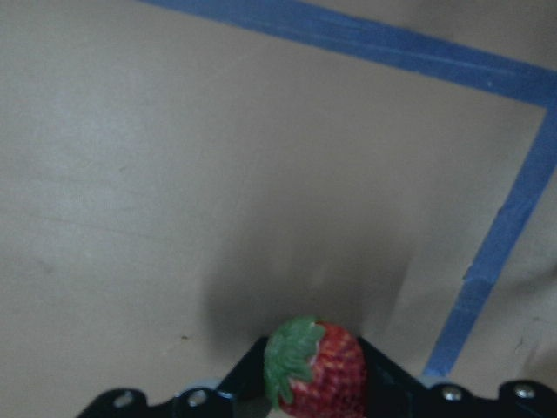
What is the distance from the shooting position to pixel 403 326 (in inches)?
5.54

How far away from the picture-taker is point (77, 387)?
15.0 centimetres

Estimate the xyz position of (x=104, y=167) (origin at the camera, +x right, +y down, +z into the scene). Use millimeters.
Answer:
(-53, -13, 121)

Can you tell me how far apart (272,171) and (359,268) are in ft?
0.142

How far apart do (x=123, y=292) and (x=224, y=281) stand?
0.113 feet

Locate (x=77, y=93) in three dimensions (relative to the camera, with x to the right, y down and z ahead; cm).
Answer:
(-5.7, -3.3, 11.4)

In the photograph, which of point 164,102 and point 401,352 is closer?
point 164,102

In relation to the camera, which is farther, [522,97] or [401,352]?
[401,352]

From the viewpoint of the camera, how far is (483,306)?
0.453ft

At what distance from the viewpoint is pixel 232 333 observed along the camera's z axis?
14.2 centimetres

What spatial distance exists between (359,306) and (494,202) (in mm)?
55

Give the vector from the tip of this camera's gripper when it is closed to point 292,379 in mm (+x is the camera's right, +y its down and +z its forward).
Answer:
(-8, -9, -44)

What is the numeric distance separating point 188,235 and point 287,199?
0.111ft

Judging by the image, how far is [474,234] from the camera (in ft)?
0.423

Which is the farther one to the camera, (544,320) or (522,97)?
(544,320)

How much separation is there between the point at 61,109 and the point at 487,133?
4.87 inches

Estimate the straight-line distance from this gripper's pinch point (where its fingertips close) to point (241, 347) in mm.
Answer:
31

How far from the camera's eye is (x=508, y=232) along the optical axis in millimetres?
129

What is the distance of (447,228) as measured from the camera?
5.05 inches

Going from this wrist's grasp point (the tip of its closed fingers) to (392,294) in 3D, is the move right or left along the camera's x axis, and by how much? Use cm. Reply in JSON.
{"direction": "right", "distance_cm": 2.6}

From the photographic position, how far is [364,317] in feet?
0.458

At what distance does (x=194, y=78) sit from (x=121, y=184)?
0.039m

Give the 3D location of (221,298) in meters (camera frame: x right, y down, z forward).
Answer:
(-0.020, 0.030, 0.137)

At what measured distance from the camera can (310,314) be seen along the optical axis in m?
0.138
